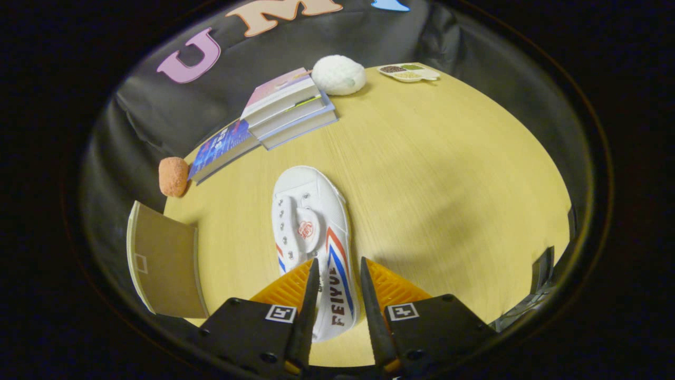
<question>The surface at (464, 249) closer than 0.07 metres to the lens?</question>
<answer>no</answer>
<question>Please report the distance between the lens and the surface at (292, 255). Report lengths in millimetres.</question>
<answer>From the lens, the surface at (292, 255) is about 155 millimetres away.</answer>
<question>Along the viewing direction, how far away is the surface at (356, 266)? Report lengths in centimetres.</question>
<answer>The surface at (356, 266) has a depth from the camera of 18.2 centimetres.</answer>
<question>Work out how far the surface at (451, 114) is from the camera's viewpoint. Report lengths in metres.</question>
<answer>In camera coordinates, the surface at (451, 114) has a depth of 0.244 metres.</answer>
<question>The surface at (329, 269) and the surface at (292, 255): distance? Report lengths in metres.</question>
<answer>The distance separating the surface at (329, 269) and the surface at (292, 255) is roughly 0.039 metres.</answer>
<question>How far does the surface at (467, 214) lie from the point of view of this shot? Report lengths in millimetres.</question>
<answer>The z-distance from the camera to the surface at (467, 214) is 166 millimetres.</answer>
